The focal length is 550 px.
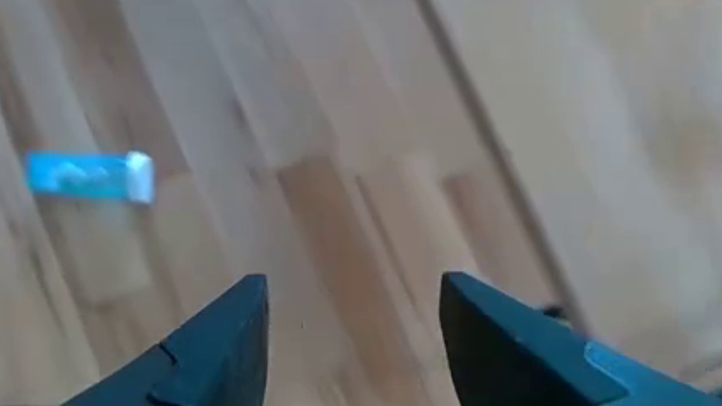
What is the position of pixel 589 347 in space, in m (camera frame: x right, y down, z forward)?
(0.030, 0.019, 0.075)

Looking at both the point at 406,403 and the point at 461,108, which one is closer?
the point at 406,403

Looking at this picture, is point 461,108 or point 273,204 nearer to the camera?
point 273,204

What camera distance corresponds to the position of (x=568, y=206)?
352 millimetres

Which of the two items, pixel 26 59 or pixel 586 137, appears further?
pixel 586 137

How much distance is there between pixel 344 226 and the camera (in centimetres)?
32.4

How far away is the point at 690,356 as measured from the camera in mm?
348

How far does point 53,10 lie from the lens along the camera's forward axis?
31.4cm

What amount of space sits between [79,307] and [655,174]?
1.184 feet

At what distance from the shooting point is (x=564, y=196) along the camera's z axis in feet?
1.16

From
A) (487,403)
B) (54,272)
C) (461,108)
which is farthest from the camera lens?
(461,108)

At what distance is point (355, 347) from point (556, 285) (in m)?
0.13

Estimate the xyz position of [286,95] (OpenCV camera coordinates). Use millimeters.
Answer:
(-46, -66, 332)

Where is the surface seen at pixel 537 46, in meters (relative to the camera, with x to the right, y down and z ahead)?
(0.115, -0.103, 0.369)

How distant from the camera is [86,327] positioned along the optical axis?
0.942ft

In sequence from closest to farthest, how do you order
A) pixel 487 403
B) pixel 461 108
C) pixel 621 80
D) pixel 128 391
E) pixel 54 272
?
pixel 128 391 < pixel 487 403 < pixel 54 272 < pixel 461 108 < pixel 621 80

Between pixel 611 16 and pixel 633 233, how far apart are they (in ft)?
0.48

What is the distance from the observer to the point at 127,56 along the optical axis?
31.8 cm

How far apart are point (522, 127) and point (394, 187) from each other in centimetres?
9.4

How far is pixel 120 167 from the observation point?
28.8 cm

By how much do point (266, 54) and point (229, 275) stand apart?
0.450ft

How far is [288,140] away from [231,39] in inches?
2.90

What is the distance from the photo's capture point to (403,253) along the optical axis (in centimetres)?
32.7
